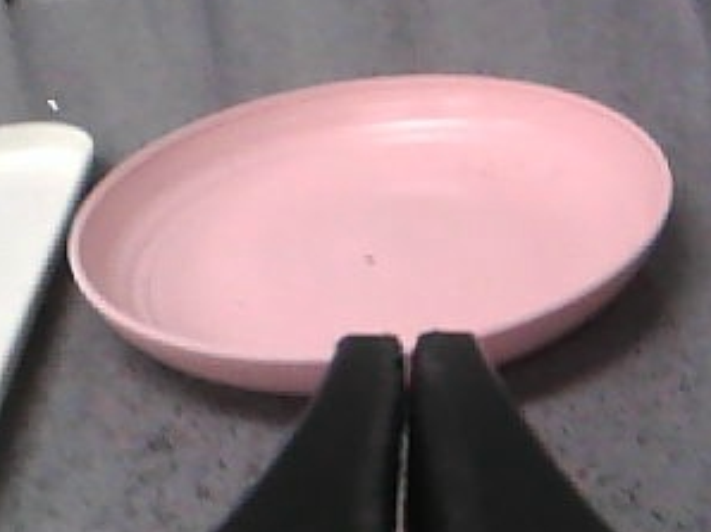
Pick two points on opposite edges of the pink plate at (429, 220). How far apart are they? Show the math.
Real size ≈ 19.0 cm
Endpoints: (75, 273), (672, 184)
Apparent size = √((672 - 75)² + (273 - 184)²) = 604 px
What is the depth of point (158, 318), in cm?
37.0
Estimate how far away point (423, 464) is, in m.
0.096
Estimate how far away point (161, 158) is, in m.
0.444
